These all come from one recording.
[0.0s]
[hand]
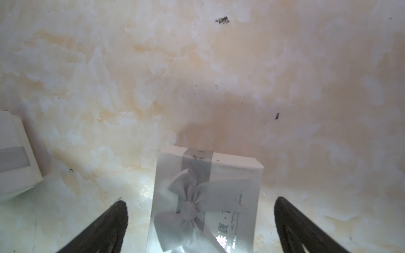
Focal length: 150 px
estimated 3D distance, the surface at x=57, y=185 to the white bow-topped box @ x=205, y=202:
16.3 cm.
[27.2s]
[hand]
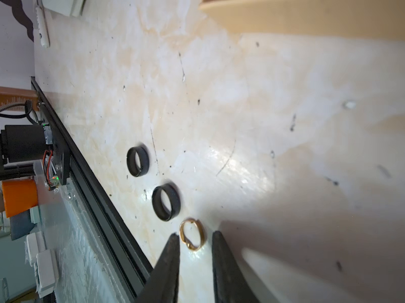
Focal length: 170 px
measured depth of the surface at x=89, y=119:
21.2 cm.
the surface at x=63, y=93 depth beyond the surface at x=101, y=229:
5.9 cm.
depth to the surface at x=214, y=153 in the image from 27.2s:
9.6 cm.
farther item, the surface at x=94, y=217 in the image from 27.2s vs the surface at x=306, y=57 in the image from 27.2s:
The surface at x=94, y=217 in the image from 27.2s.
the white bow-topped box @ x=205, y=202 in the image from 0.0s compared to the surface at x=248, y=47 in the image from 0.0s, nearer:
The white bow-topped box @ x=205, y=202 in the image from 0.0s.
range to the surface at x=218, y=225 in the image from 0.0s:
9.9 cm.
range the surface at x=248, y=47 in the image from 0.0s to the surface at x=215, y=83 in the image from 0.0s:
4.3 cm.
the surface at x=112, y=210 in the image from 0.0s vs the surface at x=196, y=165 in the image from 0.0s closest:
The surface at x=112, y=210 in the image from 0.0s.
